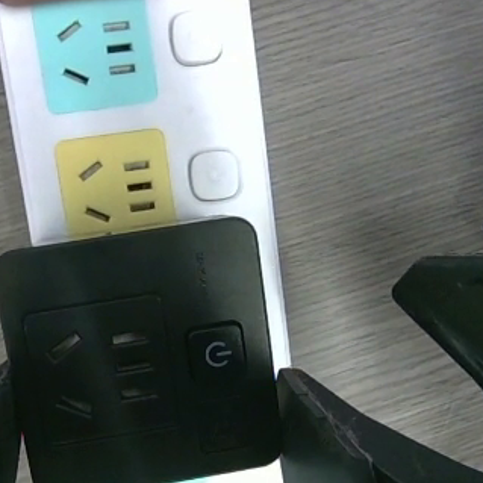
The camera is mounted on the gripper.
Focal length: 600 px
will need to grip the power button, how wide is it Answer: I'd estimate 1.3 cm.
Say the depth of the black cube plug. Answer: 13.2 cm from the camera.
Please compute the straight-line distance between the black cube plug at x=137, y=338 and the power button at x=218, y=361. Answer: Roughly 1.9 cm.
Camera-to-power button range? Answer: Close to 13.4 cm.
